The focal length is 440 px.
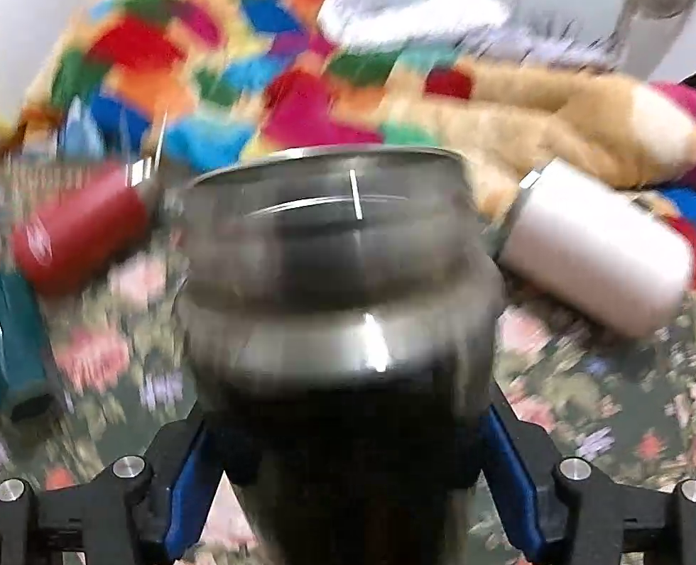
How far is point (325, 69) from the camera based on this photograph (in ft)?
2.224

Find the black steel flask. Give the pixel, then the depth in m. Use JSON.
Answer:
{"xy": [346, 382], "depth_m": 0.065}

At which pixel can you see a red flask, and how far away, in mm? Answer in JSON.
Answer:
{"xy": [84, 233], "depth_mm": 265}

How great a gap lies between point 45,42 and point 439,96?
1.536 meters

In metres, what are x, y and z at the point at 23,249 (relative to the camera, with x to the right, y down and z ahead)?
(-0.219, -0.021, 0.235)

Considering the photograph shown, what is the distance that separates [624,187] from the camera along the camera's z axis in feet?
1.816

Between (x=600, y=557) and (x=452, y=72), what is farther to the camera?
(x=452, y=72)

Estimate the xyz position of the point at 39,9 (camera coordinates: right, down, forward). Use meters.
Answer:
(-1.157, -1.004, 1.075)

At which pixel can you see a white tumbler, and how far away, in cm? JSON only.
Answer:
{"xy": [595, 248], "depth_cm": 24.1}

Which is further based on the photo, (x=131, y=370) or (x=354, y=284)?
(x=131, y=370)

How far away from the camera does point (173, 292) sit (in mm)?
285

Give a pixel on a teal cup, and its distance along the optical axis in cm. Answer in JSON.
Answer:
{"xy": [2, 340], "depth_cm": 19.2}

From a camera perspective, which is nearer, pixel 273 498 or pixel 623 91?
pixel 273 498

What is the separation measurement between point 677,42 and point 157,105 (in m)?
1.972

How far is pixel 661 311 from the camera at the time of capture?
228 mm

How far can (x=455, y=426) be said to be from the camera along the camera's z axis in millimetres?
76

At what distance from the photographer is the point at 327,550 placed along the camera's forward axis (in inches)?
3.24

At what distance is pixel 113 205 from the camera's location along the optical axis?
27.6 cm

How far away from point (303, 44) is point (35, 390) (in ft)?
2.370

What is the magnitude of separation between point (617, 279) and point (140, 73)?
65.0cm

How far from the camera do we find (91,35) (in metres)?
0.559
